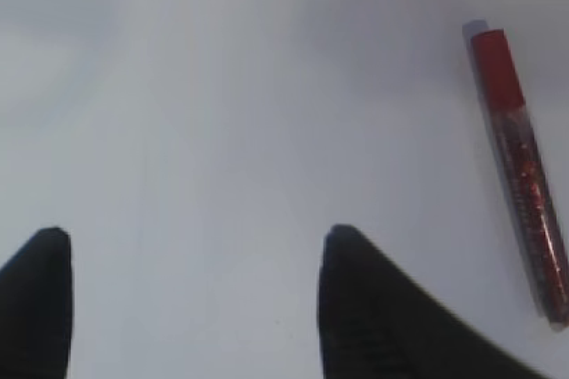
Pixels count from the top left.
(1) How far off are the gripper fingertips from the red tube @ (510,122)? Answer in cm.
Solution: 20.6
